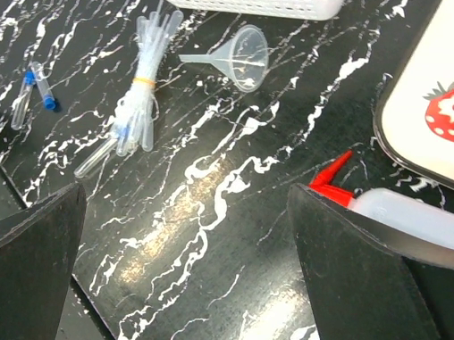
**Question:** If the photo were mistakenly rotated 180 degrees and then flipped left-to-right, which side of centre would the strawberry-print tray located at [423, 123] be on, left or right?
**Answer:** Right

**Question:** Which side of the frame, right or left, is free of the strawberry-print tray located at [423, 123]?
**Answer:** Left

